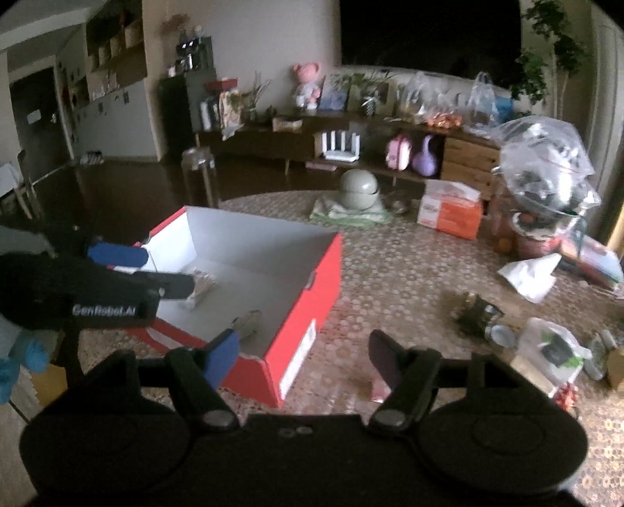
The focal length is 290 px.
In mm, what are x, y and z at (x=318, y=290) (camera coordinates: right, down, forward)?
(14, 28, 333)

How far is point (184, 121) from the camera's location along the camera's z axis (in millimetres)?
2237

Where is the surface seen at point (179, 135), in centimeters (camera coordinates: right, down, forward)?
(-120.0, -125.0, 237.9)

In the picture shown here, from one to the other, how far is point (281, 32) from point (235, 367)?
95.01 inches

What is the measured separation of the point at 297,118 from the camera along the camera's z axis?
190.1 centimetres

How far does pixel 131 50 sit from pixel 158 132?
1.137 meters

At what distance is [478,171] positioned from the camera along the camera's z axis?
55.06 inches

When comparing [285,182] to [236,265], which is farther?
[285,182]

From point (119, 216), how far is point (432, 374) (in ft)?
7.778

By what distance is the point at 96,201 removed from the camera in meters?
2.194

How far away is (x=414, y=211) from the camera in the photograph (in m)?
0.624

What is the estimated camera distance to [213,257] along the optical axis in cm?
51.0

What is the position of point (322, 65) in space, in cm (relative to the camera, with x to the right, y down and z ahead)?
(12.1, -147.4, 176.4)

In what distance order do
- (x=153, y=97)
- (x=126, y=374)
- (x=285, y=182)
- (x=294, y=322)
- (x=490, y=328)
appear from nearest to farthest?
(x=126, y=374) < (x=294, y=322) < (x=490, y=328) < (x=285, y=182) < (x=153, y=97)

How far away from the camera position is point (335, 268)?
0.391 metres

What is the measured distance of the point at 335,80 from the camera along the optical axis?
179.2cm

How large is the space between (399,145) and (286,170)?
2.865ft

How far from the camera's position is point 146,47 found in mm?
1957

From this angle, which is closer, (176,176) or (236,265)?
(236,265)

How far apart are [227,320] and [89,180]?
365.3cm

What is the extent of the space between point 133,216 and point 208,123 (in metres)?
1.040

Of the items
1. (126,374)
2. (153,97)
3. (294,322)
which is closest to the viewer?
(126,374)

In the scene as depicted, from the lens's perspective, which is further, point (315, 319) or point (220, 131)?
point (220, 131)
